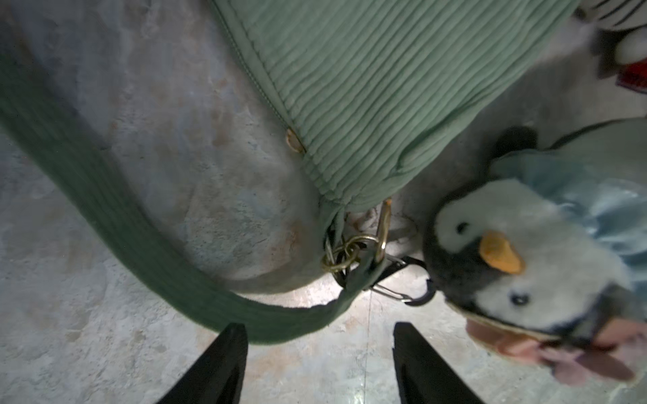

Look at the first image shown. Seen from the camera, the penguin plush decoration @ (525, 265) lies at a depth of 0.082 m.
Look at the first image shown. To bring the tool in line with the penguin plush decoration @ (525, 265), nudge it right.
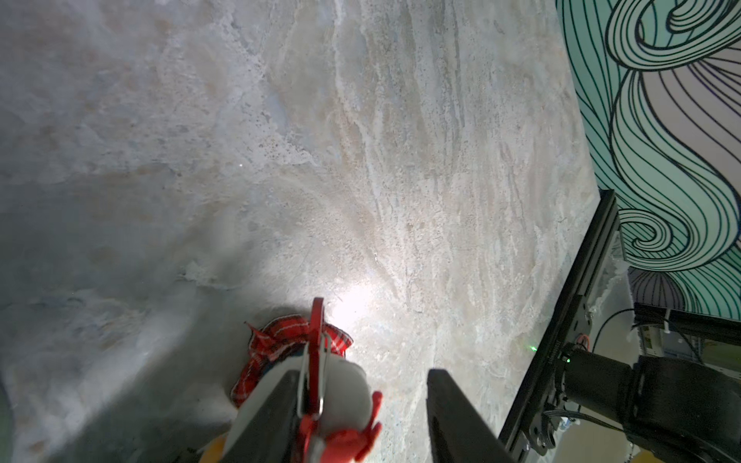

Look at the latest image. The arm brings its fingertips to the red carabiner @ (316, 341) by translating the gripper 0.017 m to the left, 0.016 m up and 0.003 m forward.
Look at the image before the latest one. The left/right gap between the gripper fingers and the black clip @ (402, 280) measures 0.049 m to the right.
